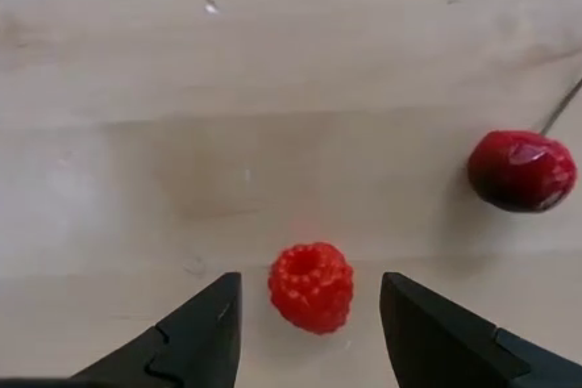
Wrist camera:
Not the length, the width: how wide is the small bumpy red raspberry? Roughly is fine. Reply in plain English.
Side to side, the width of the small bumpy red raspberry is about 22 mm.
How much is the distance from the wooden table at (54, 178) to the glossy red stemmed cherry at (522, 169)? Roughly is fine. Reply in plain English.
The wooden table and the glossy red stemmed cherry sit about 122 mm from each other.
